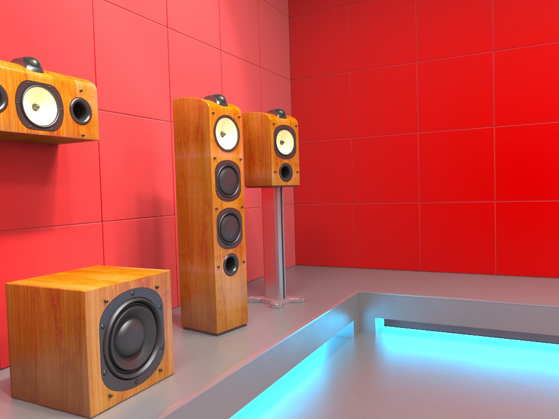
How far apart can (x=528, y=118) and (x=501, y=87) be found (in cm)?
26

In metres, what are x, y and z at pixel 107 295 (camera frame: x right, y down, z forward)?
(-0.50, 0.25, 1.40)

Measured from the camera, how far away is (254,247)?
336 centimetres

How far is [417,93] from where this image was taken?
345cm

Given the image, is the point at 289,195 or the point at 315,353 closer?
the point at 315,353

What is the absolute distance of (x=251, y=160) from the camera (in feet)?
8.62

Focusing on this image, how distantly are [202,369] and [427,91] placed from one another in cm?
258

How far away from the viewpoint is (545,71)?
10.1ft

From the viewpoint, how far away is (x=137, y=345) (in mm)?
1503

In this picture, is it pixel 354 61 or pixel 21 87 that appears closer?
pixel 21 87

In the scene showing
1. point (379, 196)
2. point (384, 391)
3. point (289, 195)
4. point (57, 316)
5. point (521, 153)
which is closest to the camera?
point (57, 316)

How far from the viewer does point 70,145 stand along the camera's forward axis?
2023 mm

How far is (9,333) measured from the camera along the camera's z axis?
149cm

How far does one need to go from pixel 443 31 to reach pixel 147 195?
2334 millimetres

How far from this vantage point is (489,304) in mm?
2563

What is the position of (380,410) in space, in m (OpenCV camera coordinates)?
(0.39, 0.78, 1.89)

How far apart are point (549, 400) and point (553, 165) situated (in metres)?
1.70

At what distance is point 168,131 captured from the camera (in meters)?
2.57

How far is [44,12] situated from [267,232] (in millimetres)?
1462

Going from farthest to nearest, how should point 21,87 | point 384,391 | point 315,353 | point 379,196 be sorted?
point 379,196, point 315,353, point 384,391, point 21,87

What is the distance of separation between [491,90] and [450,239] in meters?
1.04

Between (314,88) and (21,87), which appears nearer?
(21,87)

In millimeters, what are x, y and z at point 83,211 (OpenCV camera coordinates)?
(-842, 11, 2076)
